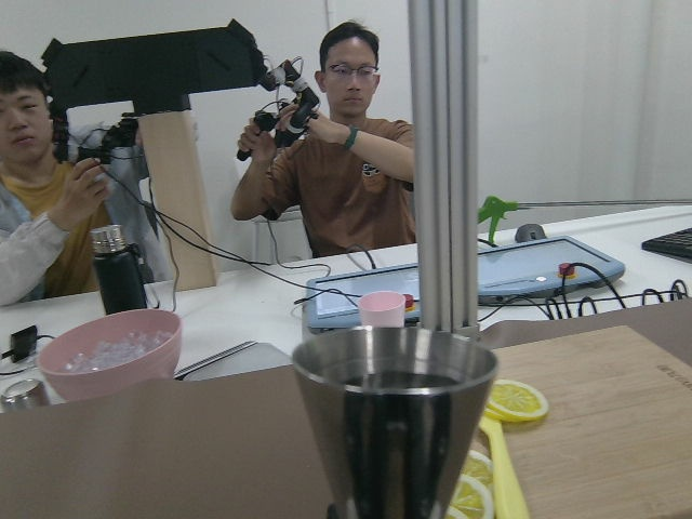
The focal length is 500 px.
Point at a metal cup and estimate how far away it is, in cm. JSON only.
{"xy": [395, 397], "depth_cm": 16.8}
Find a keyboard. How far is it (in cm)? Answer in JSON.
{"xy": [676, 243], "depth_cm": 103.9}
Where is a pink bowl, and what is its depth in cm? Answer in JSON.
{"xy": [157, 362], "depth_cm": 69.2}
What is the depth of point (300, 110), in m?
1.137
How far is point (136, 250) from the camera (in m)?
0.871
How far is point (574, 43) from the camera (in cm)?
246.5
